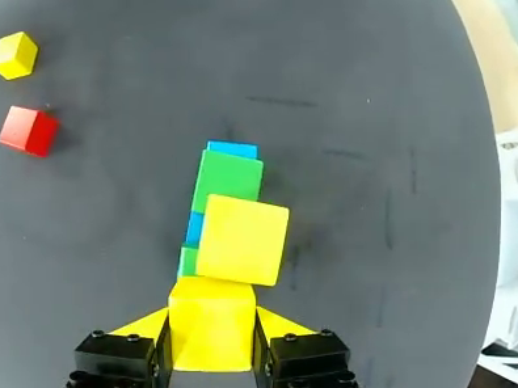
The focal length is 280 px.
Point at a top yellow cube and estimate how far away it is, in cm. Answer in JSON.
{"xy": [240, 240], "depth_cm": 9.8}
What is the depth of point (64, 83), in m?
0.180
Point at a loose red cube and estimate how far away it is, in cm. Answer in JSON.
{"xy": [28, 129], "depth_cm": 14.9}
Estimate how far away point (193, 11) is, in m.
0.187
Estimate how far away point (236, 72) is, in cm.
18.8
